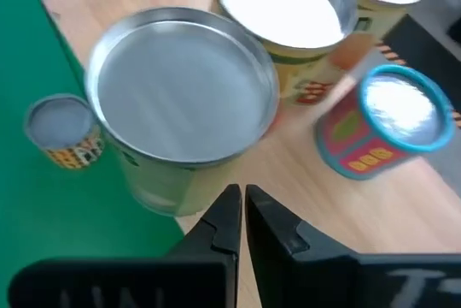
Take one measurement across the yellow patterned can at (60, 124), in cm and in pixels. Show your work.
True size: about 8.1 cm
Edges: (45, 97), (83, 166)
Size in pixels = sqrt((83 - 45)^2 + (166 - 97)^2) = 79 px
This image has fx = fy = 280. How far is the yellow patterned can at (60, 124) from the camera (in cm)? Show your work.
Depth = focal length * true size / size in pixels = 280 * 8.1 / 79 = 28.7 cm
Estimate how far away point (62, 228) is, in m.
0.292
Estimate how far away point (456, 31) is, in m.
1.814
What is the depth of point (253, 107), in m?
0.111
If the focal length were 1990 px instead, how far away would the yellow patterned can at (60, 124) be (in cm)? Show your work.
Depth = focal length * true size / size in pixels = 1990 * 8.1 / 79 = 204.0 cm
